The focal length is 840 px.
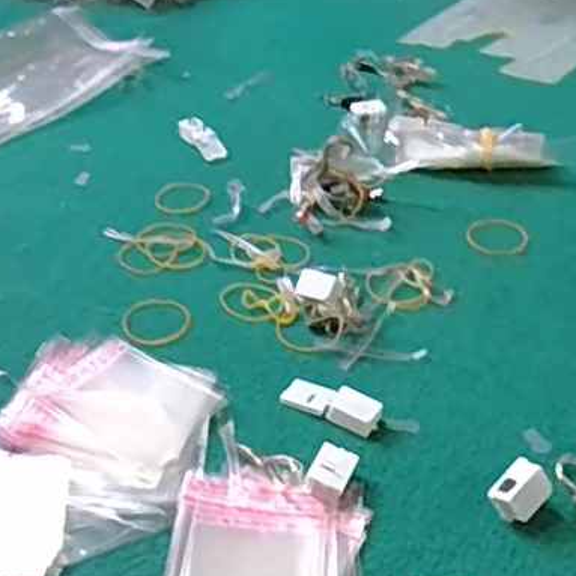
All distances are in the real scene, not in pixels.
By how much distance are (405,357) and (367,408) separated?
0.06 metres

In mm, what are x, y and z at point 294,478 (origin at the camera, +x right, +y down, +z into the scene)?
(3, 96, 416)

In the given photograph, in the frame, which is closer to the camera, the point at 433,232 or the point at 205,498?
the point at 205,498

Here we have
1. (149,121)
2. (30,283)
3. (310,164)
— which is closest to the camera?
(30,283)

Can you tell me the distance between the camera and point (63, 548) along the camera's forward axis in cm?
38.7

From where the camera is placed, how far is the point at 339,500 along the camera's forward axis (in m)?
0.41

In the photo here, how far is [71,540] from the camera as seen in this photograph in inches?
15.43

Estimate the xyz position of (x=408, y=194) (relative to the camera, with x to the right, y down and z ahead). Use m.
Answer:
(0.088, -0.067, 0.648)

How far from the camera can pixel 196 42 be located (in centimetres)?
88.4

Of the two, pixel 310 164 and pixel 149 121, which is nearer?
pixel 310 164

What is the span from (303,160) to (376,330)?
178 mm

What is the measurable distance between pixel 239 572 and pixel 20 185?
39.8 cm

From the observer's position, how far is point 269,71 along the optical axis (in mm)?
835

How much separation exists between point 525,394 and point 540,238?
163 millimetres

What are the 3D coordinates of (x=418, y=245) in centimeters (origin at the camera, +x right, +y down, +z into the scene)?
(8.9, -2.7, 59.7)

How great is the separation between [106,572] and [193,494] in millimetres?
57

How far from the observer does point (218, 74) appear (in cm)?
82.8

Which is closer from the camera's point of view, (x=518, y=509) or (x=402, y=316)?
(x=518, y=509)

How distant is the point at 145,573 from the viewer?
0.38 metres

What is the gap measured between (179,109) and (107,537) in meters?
0.47

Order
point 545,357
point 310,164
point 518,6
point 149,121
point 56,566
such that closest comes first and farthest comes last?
point 56,566 → point 545,357 → point 310,164 → point 149,121 → point 518,6

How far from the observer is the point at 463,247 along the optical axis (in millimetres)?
597

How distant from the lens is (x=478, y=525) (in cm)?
40.6
